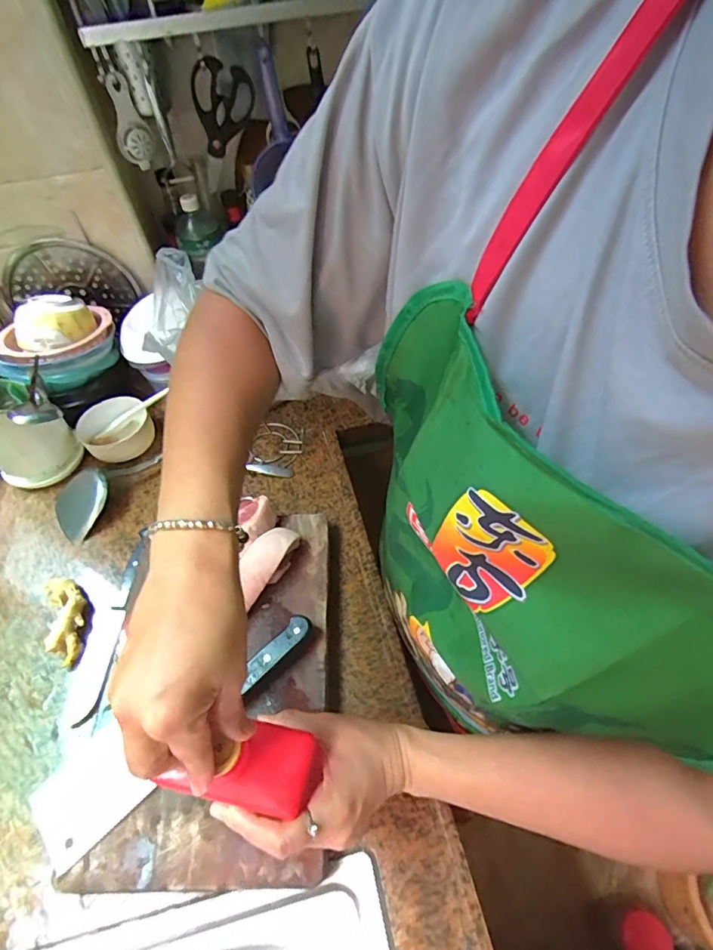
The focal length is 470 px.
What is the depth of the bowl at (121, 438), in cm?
74.1
